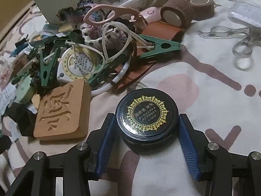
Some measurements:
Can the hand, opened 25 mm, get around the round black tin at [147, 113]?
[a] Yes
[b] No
b
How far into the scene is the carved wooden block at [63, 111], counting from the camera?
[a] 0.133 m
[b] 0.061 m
a
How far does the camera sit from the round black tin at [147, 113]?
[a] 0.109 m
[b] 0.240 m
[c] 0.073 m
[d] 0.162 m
a
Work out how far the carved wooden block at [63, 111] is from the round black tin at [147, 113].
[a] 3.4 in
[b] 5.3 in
a
